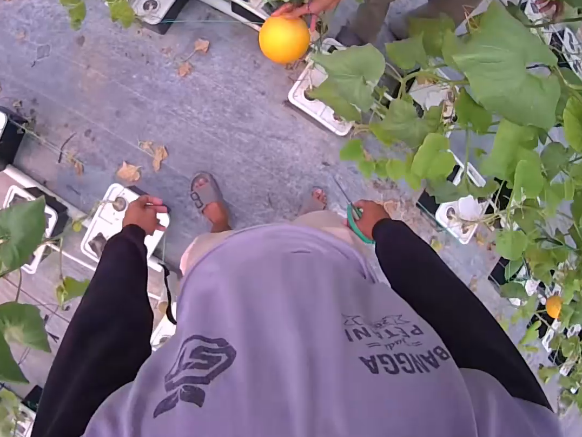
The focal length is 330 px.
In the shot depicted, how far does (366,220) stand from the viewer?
0.694m

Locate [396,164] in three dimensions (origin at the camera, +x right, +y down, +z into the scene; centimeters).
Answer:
(34.2, -17.1, 102.0)

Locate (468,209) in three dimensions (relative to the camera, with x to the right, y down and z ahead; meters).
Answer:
(0.842, -0.050, 1.408)

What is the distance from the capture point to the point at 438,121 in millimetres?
690

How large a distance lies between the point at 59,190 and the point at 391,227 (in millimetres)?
1345

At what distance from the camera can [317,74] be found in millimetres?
1065

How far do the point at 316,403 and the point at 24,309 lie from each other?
64.9 centimetres

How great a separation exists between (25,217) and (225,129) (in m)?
0.916

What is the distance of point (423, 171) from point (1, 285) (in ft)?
6.216

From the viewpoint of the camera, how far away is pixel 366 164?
1.104 m

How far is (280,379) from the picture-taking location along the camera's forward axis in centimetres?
21.1

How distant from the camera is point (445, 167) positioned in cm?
66.2

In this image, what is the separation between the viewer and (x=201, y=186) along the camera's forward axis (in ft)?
4.245

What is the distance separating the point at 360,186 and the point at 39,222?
128.7cm

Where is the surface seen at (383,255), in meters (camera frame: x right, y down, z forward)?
(0.172, 0.066, 0.595)

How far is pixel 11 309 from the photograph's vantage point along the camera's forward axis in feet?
1.540

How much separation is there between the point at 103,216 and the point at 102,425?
104.4cm

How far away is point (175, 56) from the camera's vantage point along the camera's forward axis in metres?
1.211
